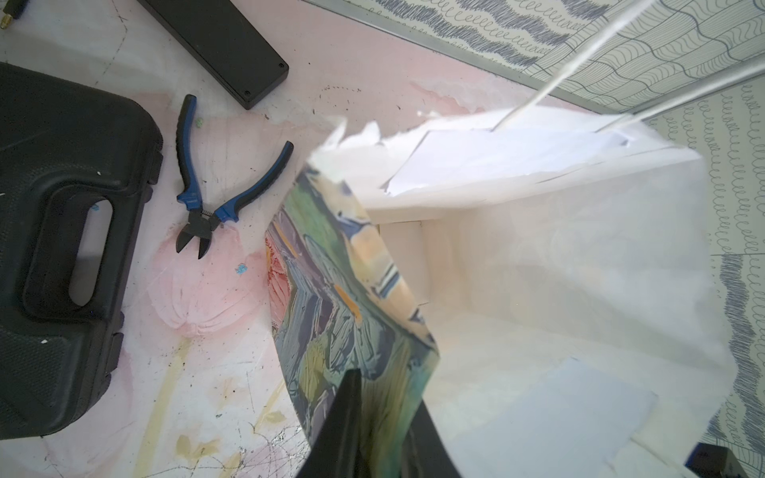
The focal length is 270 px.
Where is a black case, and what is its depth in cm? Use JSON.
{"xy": [62, 247], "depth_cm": 20.7}
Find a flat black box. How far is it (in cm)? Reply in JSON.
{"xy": [224, 46], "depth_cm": 28.2}
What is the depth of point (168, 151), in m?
0.27
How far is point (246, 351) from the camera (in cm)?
27.9
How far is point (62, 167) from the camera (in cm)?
18.8
